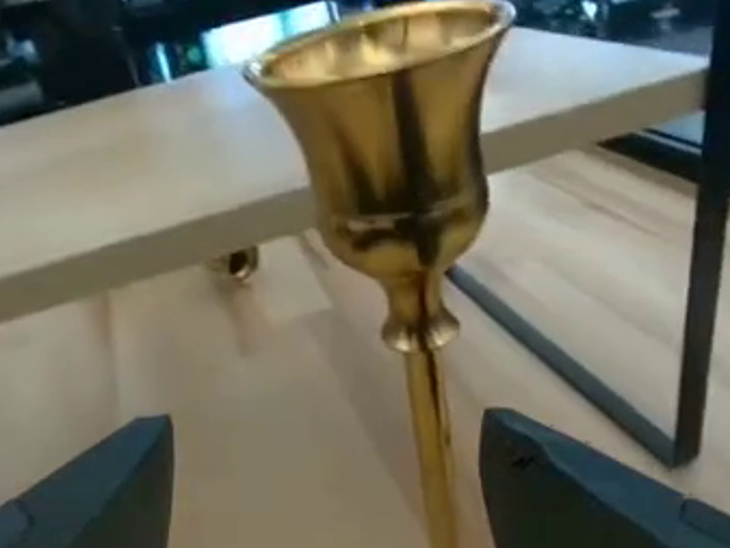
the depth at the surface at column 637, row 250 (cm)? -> Roughly 42.4 centimetres.
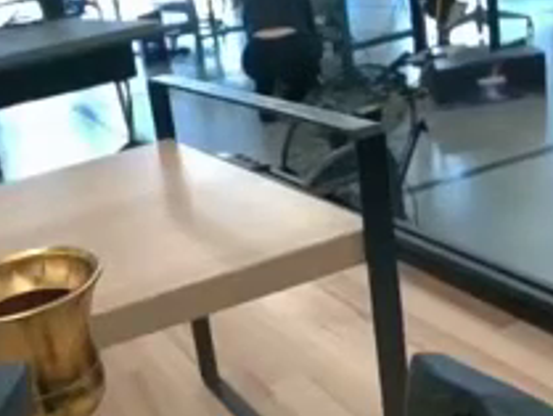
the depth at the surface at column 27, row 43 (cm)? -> Roughly 114.6 centimetres.
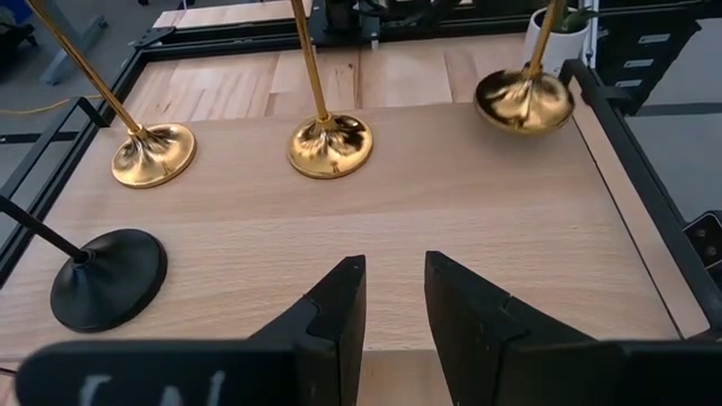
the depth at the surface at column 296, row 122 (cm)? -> Roughly 31.0 centimetres.
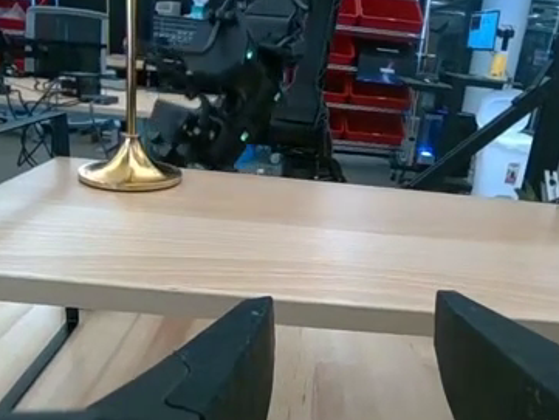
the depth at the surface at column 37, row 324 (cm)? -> Roughly 43.1 centimetres.
